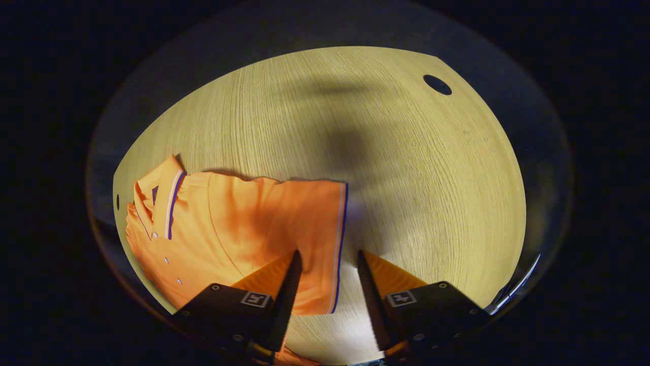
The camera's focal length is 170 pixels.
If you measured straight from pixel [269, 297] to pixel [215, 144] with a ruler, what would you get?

7.1 inches

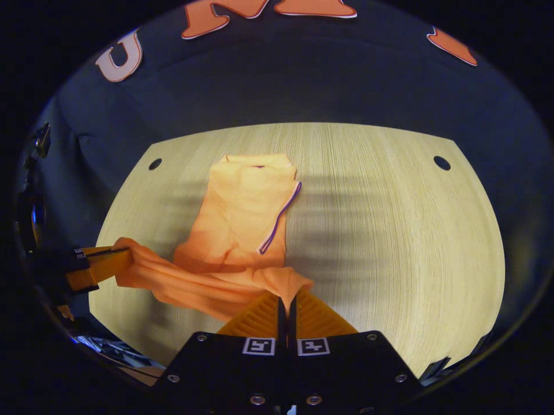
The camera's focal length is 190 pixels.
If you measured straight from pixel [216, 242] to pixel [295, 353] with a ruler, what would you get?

10.1 inches

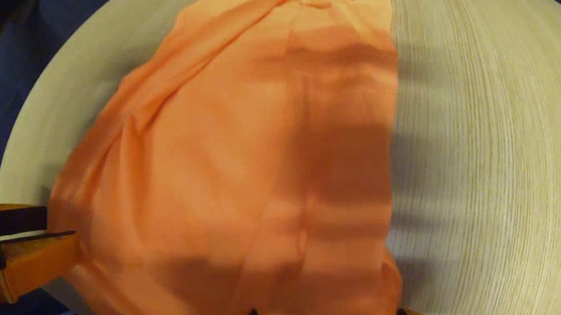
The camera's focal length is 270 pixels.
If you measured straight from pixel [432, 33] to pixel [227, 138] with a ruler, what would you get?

8.0 inches

